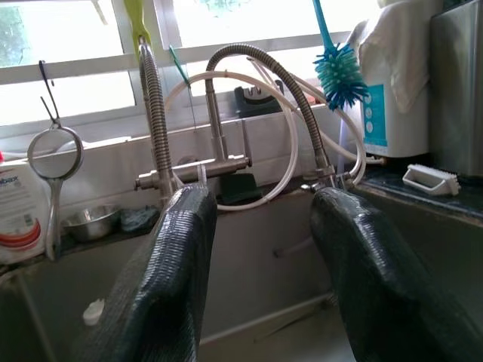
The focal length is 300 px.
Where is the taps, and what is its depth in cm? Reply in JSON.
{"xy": [192, 168], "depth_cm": 47.1}
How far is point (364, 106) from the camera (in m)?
0.55
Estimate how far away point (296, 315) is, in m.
0.57
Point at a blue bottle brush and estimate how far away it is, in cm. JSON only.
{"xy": [337, 71], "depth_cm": 41.4}
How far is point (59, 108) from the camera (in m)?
0.55
